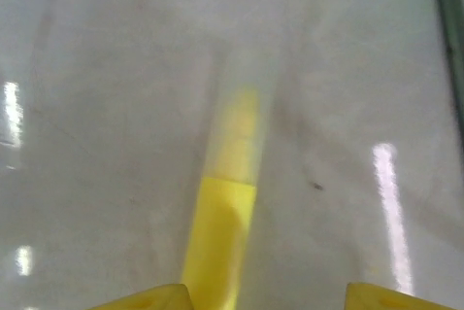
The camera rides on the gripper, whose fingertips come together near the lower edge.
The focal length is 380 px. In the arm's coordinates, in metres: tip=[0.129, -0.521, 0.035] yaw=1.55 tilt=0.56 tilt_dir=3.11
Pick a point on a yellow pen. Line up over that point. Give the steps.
Yellow pen: pixel (217, 248)
Going straight down, the gripper lands at: (264, 291)
Gap right in the image ≈ -0.012 m
Gap up in the image ≈ 0.013 m
Image right, in the arm's axes = (cos(yaw), sin(yaw)) = (cos(1.55), sin(1.55)) = (0.021, 1.000)
Image up, in the arm's axes = (-sin(yaw), cos(yaw)) = (-1.000, 0.021)
Move = gap right · image right + gap up · image up = -0.012 · (0.021, 1.000) + 0.013 · (-1.000, 0.021) = (-0.013, -0.012) m
New position = tip + move = (0.129, -0.521) + (-0.013, -0.012) = (0.116, -0.533) m
Distance to move = √((-0.013)² + (-0.012)²) = 0.018 m
Lined up before the move (within 0.02 m)? 0.018 < 0.02, so yes
